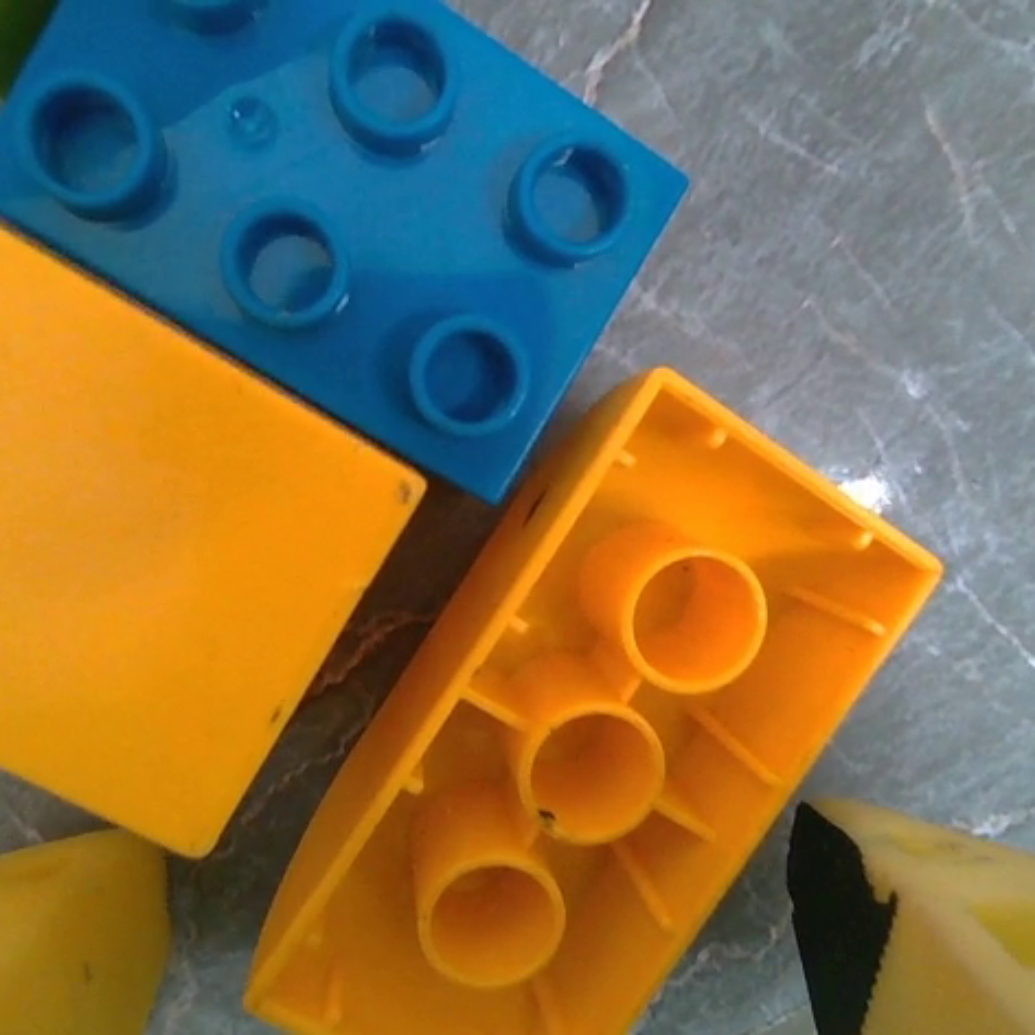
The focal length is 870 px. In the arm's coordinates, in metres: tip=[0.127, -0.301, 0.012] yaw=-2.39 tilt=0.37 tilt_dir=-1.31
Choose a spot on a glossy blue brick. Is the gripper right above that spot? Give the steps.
Glossy blue brick: pixel (336, 220)
Going straight down, the gripper lands at: (486, 847)
Offset right in the image ≈ -0.013 m
Offset up in the image ≈ 0.062 m
Image right, in the arm's axes = (cos(yaw), sin(yaw)) = (cos(-2.39), sin(-2.39)) = (-0.731, -0.683)
Image up, in the arm's axes = (-sin(yaw), cos(yaw)) = (0.683, -0.731)
Move = offset right × image right + offset up × image up = -0.013 × (-0.731, -0.683) + 0.062 × (0.683, -0.731) = (0.052, -0.036) m
Target = tip + move = (0.127, -0.301) + (0.052, -0.036) = (0.179, -0.337) m
Length of the move = √(0.052² + (-0.036)²) = 0.063 m
Lined up (within 0.02 m)? 0.063 ≥ 0.02, so no
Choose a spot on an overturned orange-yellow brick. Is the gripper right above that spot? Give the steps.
Overturned orange-yellow brick: pixel (597, 748)
Going straight down, the gripper lands at: (486, 847)
Offset right in the image ≈ 0.009 m
Offset up in the image ≈ 0.015 m
Image right, in the arm's axes = (cos(yaw), sin(yaw)) = (cos(-2.39), sin(-2.39)) = (-0.731, -0.683)
Image up, in the arm's axes = (-sin(yaw), cos(yaw)) = (0.683, -0.731)
Move = offset right × image right + offset up × image up = 0.009 × (-0.731, -0.683) + 0.015 × (0.683, -0.731) = (0.004, -0.017) m
Target = tip + move = (0.127, -0.301) + (0.004, -0.017) = (0.131, -0.318) m
Length of the move = √(0.004² + (-0.017)²) = 0.017 m
Lined up (within 0.02 m)? 0.017 < 0.02, so yes
